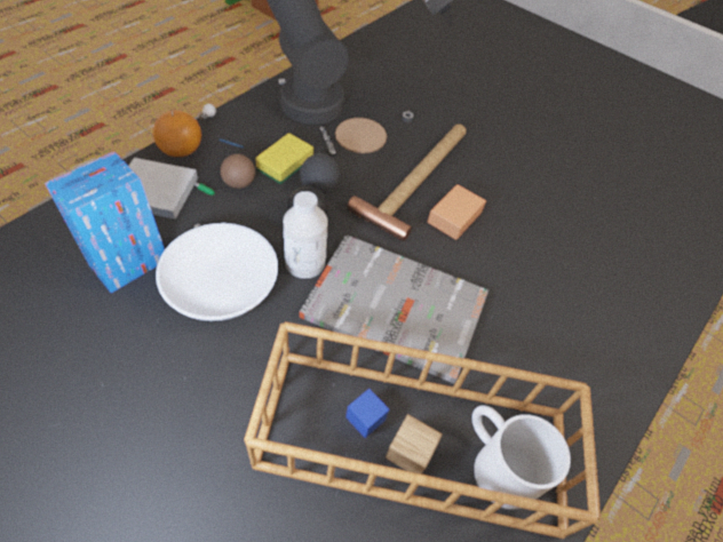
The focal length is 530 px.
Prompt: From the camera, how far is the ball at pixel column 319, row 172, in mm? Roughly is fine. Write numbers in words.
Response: eight hundred seventy-five millimetres

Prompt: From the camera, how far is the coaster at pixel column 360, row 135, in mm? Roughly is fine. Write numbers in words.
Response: one thousand twenty-one millimetres

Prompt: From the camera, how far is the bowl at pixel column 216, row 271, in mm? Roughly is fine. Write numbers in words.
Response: eight hundred six millimetres

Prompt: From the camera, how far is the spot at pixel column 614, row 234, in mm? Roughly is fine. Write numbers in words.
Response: nine hundred twenty-nine millimetres

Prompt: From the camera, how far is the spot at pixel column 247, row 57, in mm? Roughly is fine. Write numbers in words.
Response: two thousand four hundred forty-six millimetres

